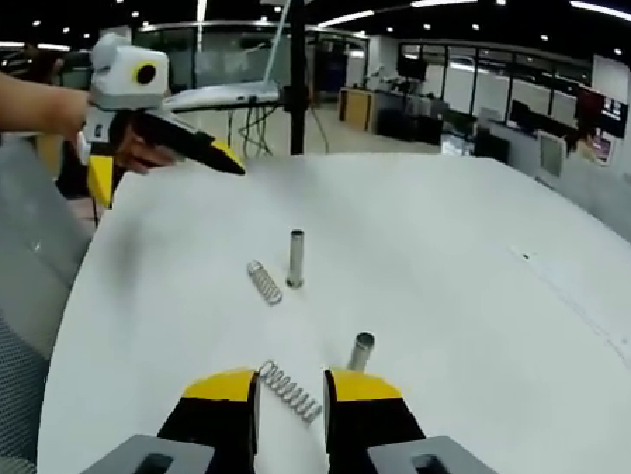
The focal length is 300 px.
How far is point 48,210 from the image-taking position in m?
0.249

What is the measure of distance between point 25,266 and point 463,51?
6658 mm

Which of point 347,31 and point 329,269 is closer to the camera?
point 329,269

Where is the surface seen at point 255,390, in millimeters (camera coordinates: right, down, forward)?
(-19, 50, 87)

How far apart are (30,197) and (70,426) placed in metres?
0.260

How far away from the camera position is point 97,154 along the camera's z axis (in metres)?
0.181

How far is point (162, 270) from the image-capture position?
0.282 m

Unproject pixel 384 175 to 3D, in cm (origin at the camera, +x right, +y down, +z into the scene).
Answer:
(15.0, -13.3, 62.4)

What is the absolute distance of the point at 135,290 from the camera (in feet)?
0.821

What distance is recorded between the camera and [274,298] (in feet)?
0.859

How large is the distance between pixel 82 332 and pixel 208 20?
625.2 centimetres

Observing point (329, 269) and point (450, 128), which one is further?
point (450, 128)

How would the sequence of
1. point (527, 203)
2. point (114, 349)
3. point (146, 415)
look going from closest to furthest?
1. point (146, 415)
2. point (114, 349)
3. point (527, 203)

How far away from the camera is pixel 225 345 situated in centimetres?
21.4

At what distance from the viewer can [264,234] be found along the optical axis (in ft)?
1.203

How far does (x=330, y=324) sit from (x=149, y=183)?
440 millimetres

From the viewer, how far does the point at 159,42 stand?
424.7 cm

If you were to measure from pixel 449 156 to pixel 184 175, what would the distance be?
0.809 meters

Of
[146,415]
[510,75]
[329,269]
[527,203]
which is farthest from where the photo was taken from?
[510,75]

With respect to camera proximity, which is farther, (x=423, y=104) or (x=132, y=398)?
(x=423, y=104)

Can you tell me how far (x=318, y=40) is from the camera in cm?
510.6

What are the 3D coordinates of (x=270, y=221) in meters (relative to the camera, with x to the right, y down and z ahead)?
(-0.060, -0.021, 0.397)

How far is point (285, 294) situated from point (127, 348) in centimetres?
15.2
